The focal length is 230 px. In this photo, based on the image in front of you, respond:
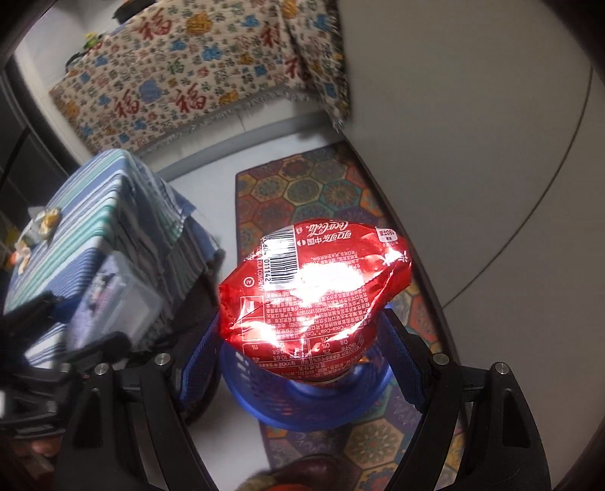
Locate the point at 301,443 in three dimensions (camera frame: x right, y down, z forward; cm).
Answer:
(0.2, 44.4, 39.9)

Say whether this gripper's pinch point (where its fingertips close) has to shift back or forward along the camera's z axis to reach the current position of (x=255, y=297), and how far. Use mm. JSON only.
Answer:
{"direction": "back", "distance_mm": 29}

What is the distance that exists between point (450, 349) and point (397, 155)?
0.44 meters

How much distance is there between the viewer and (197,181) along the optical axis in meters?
0.95

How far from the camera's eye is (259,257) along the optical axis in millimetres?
111

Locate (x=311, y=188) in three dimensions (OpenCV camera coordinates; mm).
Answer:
(39, -212, 778)

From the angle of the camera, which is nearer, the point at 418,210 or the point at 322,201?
the point at 418,210

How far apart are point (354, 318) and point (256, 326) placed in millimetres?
42

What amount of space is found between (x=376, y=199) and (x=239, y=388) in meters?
0.64

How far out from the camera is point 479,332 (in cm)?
27.5

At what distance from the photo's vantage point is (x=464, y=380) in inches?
2.22

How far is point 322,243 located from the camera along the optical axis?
0.11 metres

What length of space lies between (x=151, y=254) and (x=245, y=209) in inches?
19.32

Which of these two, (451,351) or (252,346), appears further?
(451,351)

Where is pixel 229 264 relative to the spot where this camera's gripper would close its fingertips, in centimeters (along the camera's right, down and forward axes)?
(-21.4, 0.8, 55.5)

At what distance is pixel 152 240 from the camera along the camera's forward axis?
0.33 meters

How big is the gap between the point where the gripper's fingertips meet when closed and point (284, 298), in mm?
35

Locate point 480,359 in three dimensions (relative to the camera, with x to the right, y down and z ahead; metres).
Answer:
(0.303, 0.184, 0.272)

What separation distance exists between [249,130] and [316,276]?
989mm

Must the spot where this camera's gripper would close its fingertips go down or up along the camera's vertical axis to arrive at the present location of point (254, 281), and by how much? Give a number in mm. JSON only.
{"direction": "up", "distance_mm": 22}

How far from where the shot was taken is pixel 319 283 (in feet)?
0.33

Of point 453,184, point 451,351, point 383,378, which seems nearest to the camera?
point 383,378

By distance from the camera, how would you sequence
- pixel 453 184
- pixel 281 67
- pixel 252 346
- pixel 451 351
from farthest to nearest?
pixel 281 67
pixel 451 351
pixel 453 184
pixel 252 346

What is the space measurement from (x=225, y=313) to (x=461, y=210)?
330 mm

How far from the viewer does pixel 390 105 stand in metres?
0.36

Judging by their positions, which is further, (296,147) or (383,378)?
(296,147)

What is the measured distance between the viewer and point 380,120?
42.8 cm
